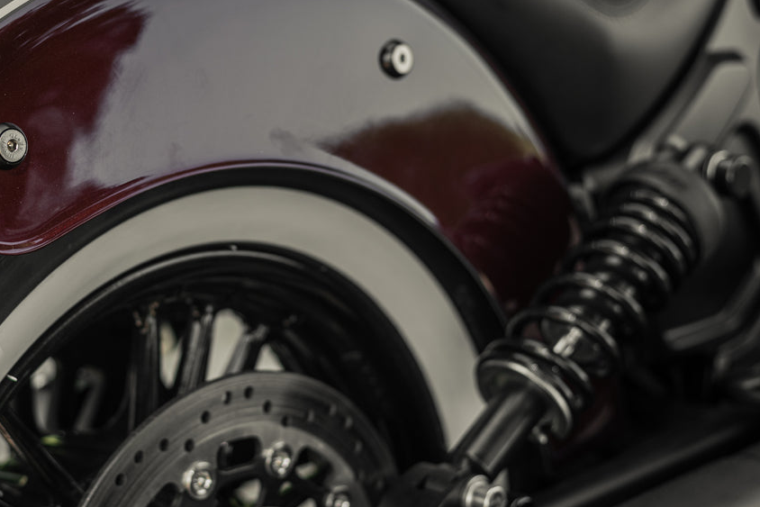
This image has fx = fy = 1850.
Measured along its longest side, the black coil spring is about 0.19 meters.
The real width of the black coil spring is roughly 0.07 meters.
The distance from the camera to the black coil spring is 1.32 meters.
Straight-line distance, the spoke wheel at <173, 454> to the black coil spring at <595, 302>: 0.33 meters.
